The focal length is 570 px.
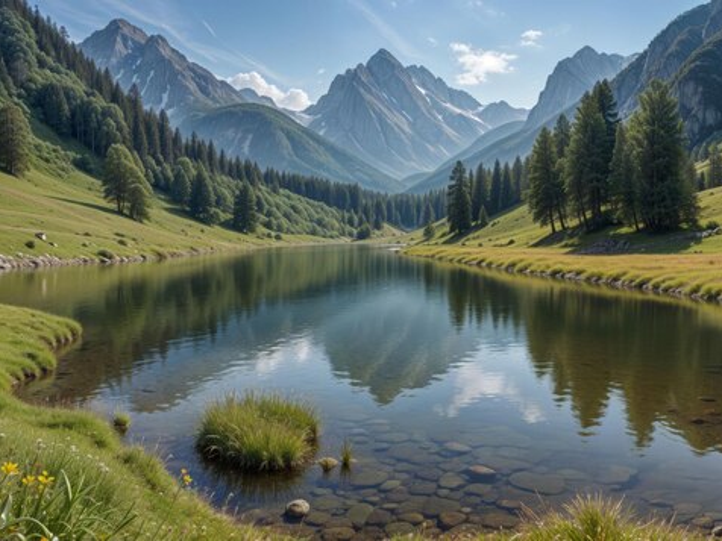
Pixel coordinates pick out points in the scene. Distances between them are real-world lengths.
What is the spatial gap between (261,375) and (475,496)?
56.0ft

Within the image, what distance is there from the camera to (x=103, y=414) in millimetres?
22726

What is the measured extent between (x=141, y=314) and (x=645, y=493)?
139 ft

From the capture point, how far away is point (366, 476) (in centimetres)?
1723

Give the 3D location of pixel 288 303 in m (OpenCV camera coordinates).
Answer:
(-7.31, 3.43, 59.25)

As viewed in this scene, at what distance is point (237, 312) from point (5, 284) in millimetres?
28996

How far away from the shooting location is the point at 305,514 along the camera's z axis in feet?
48.8

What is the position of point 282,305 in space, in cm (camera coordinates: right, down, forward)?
(-774, 350, 5790)

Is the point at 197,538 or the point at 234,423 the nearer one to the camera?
the point at 197,538

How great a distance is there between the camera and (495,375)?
97.4 feet

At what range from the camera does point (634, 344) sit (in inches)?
1326

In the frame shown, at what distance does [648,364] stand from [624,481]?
49.0 ft

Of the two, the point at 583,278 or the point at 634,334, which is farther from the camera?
the point at 583,278

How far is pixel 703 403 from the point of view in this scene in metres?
22.5

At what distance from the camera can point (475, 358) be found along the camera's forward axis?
34.1 m

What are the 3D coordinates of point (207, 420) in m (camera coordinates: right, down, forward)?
(-5.24, 5.14, 19.98)

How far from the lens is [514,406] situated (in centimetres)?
2416

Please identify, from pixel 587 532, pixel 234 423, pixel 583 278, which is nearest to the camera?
pixel 587 532

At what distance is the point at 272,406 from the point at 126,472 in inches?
286

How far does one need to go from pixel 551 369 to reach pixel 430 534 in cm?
1827

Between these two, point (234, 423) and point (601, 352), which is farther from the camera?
point (601, 352)

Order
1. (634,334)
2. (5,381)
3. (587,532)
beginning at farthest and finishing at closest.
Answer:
(634,334), (5,381), (587,532)

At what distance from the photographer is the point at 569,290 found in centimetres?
6170
